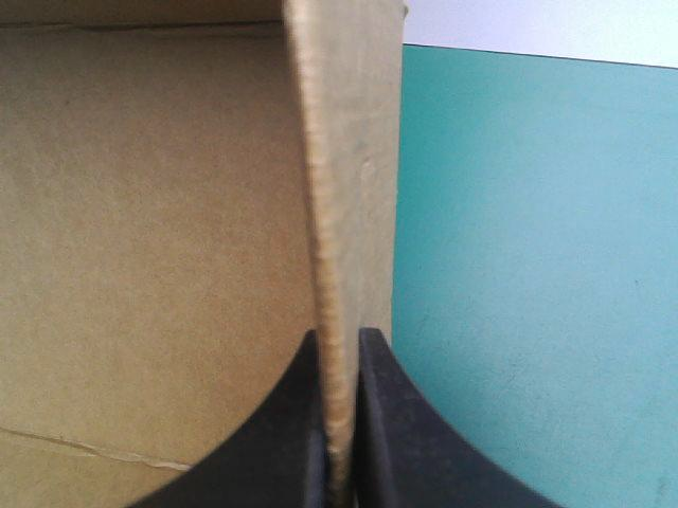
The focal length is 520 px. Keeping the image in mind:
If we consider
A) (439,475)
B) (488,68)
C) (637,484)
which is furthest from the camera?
(488,68)

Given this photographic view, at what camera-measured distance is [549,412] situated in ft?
1.318

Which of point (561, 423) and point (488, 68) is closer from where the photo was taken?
point (561, 423)

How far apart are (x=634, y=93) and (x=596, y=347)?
24.7cm

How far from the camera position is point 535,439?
397 mm

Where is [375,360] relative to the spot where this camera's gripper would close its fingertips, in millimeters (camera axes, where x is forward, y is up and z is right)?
(-21, 7, 6)

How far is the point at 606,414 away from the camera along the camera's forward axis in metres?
0.391

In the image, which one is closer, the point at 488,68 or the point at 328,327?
the point at 328,327

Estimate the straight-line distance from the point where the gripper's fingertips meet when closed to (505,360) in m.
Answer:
0.340

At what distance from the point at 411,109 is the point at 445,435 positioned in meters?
0.510

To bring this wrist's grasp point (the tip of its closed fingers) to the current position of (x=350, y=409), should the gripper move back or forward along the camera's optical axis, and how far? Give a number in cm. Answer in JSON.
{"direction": "back", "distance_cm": 2.8}

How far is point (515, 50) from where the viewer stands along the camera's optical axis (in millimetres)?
554

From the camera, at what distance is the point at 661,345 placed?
40.1 centimetres

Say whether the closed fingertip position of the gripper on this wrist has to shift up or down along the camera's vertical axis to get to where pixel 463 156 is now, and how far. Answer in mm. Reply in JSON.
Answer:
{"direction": "up", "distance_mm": 105}

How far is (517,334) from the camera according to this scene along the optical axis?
1.417 feet

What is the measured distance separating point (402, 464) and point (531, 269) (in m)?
0.413

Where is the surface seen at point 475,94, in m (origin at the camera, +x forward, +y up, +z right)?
(0.544, 0.140, 0.142)

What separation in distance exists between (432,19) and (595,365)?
1.335 feet

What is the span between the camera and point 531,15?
566 millimetres

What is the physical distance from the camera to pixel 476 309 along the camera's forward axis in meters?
0.450

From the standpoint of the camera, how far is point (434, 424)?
0.081m

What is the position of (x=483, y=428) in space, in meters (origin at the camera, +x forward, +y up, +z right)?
(0.409, -0.154, 0.113)

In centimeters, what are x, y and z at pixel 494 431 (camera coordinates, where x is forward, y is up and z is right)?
(40.6, -15.6, 12.0)

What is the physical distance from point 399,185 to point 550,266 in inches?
6.26

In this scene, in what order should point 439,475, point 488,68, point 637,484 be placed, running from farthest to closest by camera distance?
point 488,68
point 637,484
point 439,475

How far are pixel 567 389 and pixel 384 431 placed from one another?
380 mm

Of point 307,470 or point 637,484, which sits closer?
point 307,470
